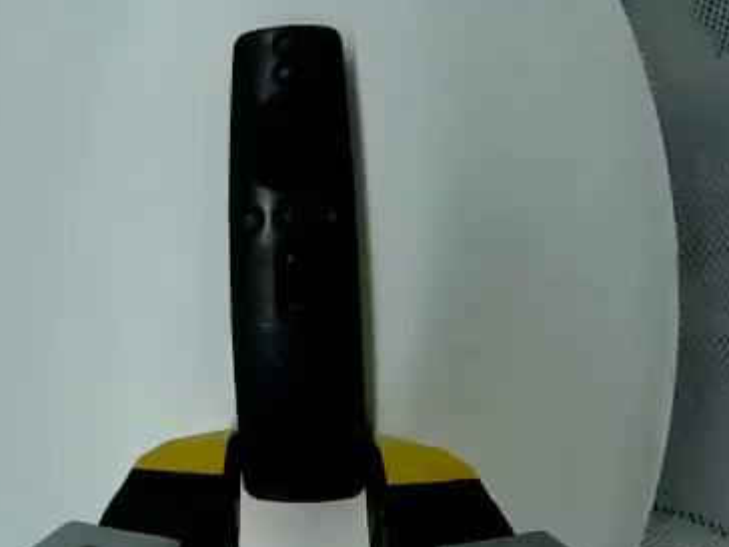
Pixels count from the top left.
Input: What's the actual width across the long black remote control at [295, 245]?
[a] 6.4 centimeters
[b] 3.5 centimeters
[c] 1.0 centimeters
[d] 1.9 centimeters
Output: [b]
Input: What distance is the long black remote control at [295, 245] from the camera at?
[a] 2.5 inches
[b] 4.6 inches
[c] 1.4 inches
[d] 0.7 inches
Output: [b]
